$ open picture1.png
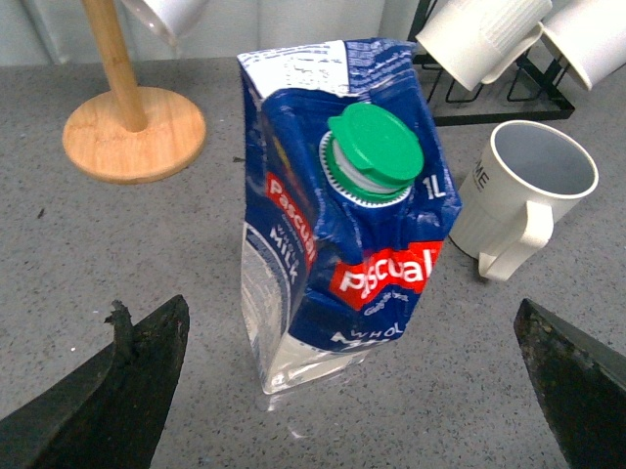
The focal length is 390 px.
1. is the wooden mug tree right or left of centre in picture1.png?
left
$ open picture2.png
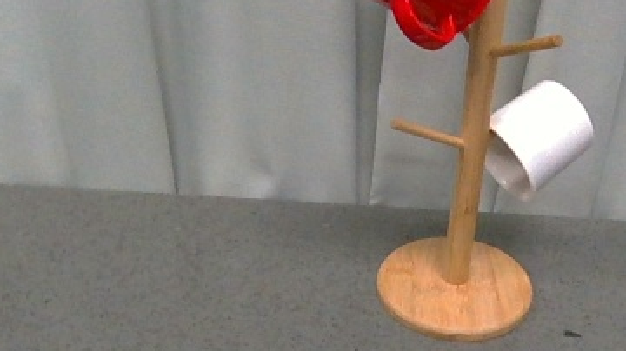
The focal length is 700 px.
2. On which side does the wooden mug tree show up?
right
